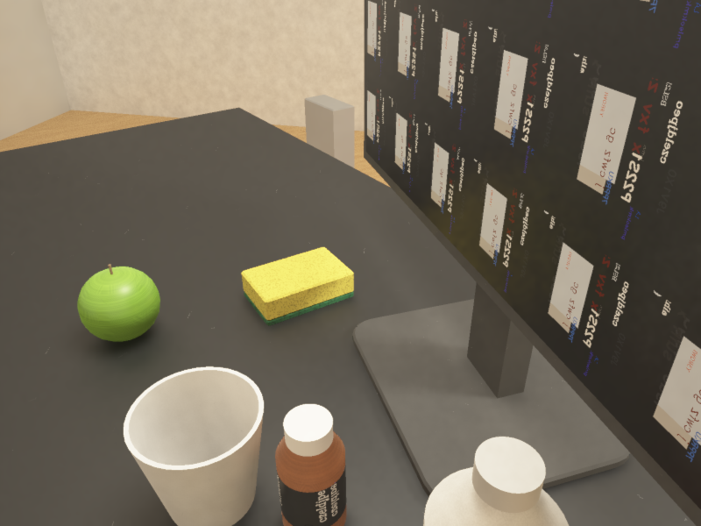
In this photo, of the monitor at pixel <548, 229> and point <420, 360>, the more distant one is point <420, 360>.
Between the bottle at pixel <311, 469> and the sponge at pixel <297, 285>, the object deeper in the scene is the sponge.
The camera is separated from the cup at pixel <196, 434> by 41.3 centimeters.
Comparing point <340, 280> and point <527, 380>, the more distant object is point <340, 280>.
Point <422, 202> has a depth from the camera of 53.0 centimeters.
